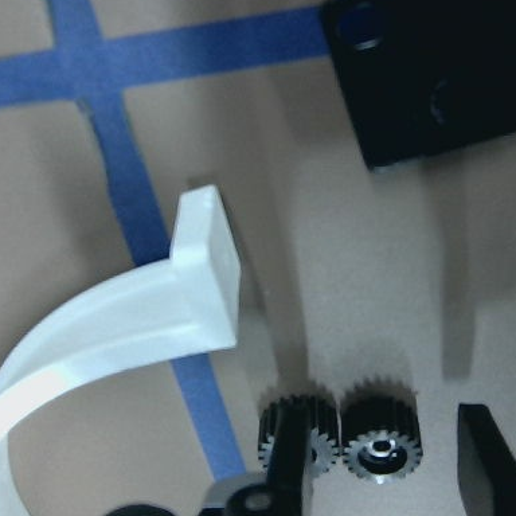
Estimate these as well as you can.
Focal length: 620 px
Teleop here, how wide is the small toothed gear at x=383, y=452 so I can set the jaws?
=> 2.0 cm
